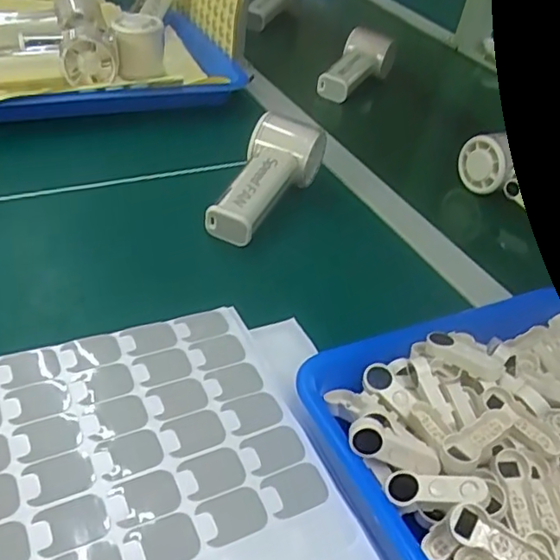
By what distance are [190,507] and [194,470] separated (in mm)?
22

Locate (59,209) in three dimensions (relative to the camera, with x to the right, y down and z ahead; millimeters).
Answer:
(-198, -63, 539)

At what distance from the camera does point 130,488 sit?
314 mm

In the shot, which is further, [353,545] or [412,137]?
[412,137]

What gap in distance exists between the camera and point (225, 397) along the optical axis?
1.194 feet

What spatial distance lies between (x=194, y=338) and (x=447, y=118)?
2.627ft

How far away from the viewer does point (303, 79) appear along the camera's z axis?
42.19 inches

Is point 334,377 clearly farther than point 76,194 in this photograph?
No

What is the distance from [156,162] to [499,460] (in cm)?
39.6

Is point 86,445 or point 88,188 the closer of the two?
point 86,445

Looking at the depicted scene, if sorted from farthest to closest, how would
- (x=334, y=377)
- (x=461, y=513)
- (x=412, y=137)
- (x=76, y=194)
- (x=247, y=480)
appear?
(x=412, y=137), (x=76, y=194), (x=334, y=377), (x=247, y=480), (x=461, y=513)

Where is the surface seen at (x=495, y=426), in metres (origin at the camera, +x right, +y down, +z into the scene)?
(0.119, 0.081, 0.331)

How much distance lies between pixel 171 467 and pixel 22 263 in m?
0.33

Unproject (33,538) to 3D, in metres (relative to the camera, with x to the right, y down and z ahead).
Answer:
(-0.117, 0.123, 0.286)

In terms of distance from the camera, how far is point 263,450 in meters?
0.34

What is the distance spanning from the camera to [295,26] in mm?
1004

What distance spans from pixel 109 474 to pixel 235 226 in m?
0.22

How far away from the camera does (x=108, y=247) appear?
1.995 feet

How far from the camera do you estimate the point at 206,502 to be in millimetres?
313

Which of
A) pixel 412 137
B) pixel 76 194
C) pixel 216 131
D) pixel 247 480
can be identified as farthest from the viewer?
pixel 412 137

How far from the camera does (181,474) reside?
323 millimetres

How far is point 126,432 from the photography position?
0.34m

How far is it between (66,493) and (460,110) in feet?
3.08
